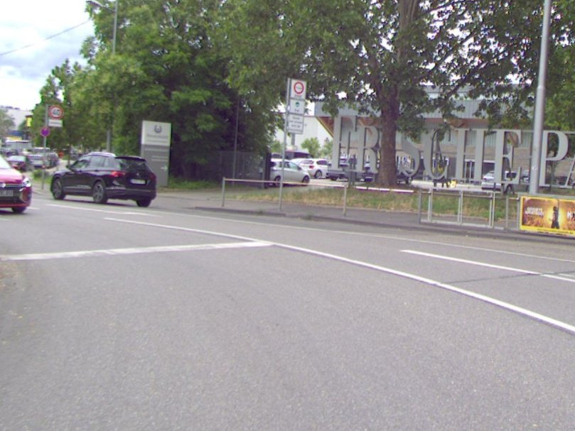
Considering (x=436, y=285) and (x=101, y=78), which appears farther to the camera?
(x=101, y=78)

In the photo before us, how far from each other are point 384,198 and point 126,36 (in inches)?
921

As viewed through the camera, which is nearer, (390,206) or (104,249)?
(104,249)

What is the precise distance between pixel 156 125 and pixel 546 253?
25405mm

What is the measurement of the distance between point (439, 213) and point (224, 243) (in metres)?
11.3

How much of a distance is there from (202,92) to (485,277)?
27524mm

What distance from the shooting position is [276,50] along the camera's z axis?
29127mm

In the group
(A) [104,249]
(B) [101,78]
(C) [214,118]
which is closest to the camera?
(A) [104,249]

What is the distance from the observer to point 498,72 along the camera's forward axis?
97.9ft

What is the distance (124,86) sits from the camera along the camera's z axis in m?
33.8

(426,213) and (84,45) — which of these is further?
(84,45)

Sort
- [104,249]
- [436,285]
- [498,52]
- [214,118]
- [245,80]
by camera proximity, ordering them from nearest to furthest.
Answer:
[436,285], [104,249], [245,80], [498,52], [214,118]

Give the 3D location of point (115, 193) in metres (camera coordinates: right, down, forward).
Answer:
(-5.29, -0.68, 22.52)

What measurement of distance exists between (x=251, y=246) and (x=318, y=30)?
1200cm

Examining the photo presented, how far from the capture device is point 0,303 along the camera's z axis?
7.03 metres

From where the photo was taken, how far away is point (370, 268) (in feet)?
31.4

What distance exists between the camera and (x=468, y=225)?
61.3ft

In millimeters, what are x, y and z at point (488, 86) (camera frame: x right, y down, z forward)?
(8989, -5552, 30500)

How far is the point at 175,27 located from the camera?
3599 cm

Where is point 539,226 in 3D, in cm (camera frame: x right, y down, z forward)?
(632, 28, 1721)

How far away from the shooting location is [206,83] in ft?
118

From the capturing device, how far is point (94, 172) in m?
23.2

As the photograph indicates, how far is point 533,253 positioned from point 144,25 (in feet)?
87.3
